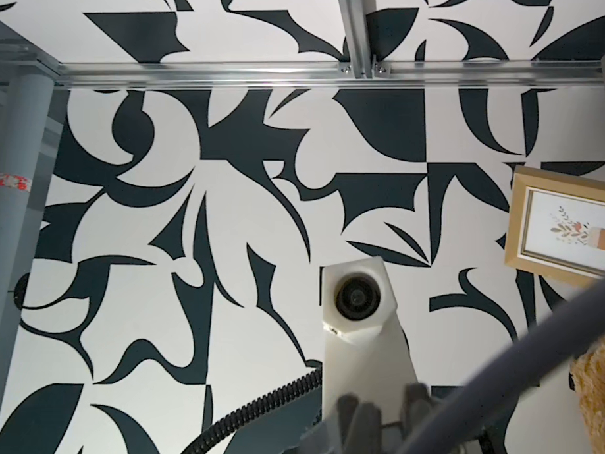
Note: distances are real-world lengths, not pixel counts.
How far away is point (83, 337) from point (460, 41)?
711 mm

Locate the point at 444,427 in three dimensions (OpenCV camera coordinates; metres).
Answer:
(0.021, 0.027, 0.065)

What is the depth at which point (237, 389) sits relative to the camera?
28.15 inches

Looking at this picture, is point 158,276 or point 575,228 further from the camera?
point 158,276

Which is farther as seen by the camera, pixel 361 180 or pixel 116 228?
pixel 116 228

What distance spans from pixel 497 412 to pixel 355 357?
0.145 metres

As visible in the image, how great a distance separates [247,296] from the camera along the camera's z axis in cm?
73.5

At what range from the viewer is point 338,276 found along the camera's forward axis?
214 mm

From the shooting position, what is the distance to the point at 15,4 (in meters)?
0.688

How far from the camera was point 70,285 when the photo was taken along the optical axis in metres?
0.792

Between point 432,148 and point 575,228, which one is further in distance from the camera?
point 432,148

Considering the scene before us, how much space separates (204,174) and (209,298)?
0.618ft

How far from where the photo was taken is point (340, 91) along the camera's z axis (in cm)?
76.0

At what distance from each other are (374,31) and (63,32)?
47.4 cm

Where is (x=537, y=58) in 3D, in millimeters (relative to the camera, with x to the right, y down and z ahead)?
(392, -263, 654)

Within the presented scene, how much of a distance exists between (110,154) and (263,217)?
280 millimetres

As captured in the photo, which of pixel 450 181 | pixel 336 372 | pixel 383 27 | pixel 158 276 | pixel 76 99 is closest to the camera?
pixel 336 372

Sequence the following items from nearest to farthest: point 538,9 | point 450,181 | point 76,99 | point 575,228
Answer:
point 575,228
point 538,9
point 450,181
point 76,99

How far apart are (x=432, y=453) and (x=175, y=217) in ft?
2.439

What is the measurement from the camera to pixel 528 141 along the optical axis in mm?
680

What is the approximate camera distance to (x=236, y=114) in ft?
2.590

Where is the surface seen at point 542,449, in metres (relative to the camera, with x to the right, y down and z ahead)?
(0.346, 0.297, 0.614)

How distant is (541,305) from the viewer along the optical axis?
643mm
